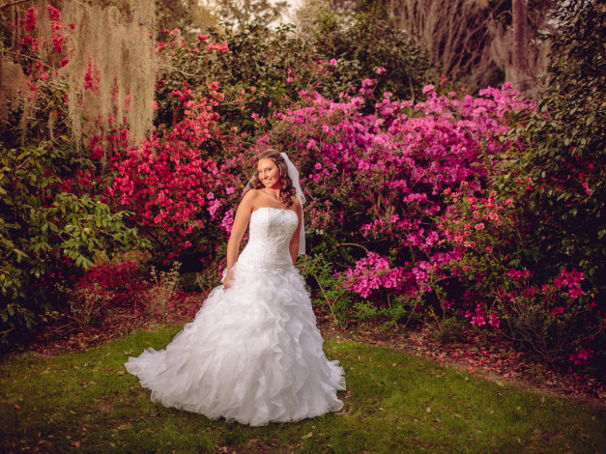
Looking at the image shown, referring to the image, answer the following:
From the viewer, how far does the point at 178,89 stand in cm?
745

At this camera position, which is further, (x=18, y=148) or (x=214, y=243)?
(x=214, y=243)

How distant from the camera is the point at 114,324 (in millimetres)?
5619

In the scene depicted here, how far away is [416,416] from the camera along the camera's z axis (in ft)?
11.9

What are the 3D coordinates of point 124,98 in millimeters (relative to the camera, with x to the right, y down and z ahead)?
(-1867, -1348, 4974)

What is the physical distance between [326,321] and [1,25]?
4.65 metres

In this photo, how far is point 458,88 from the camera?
1100 cm

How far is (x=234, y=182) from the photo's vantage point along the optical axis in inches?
256

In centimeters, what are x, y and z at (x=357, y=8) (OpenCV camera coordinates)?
(151, -611, 1312)

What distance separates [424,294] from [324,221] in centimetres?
159

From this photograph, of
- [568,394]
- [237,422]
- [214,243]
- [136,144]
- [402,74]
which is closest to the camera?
[237,422]

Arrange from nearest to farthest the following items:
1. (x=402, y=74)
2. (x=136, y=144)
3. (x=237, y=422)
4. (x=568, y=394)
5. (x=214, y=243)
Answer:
(x=237, y=422) → (x=568, y=394) → (x=136, y=144) → (x=214, y=243) → (x=402, y=74)

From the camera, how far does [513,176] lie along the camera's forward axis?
4.85 m

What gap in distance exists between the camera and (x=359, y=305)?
5879 millimetres

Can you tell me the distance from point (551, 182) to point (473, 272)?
1219 millimetres

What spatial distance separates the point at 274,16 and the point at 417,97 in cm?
771

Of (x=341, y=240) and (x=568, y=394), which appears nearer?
(x=568, y=394)

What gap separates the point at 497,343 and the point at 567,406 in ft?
4.68

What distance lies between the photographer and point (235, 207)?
260 inches

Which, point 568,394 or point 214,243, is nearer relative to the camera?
point 568,394

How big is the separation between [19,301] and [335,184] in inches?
151

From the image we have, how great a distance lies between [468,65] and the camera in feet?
45.5

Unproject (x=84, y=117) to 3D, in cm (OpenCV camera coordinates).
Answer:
(-251, -126, 548)
